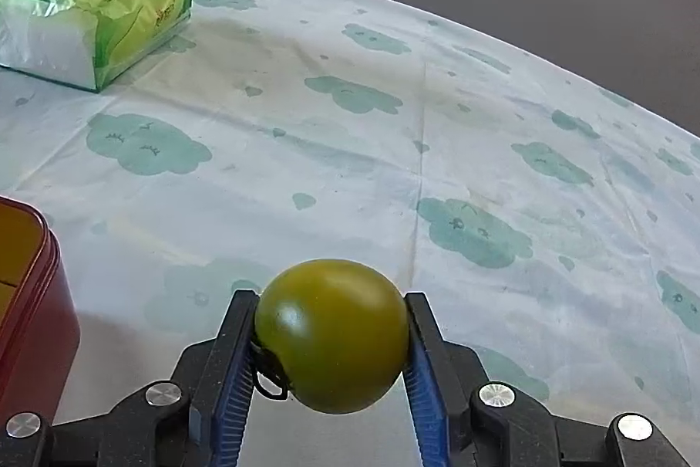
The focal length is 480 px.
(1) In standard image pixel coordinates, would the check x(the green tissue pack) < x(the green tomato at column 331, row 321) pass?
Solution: yes
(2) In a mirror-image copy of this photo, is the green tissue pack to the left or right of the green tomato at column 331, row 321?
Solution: right
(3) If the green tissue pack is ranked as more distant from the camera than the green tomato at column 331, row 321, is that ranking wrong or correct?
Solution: correct
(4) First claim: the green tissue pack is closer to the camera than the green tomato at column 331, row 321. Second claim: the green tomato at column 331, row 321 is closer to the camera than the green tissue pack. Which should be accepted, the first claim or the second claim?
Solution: the second claim
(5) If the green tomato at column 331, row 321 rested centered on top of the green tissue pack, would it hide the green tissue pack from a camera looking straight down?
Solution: no
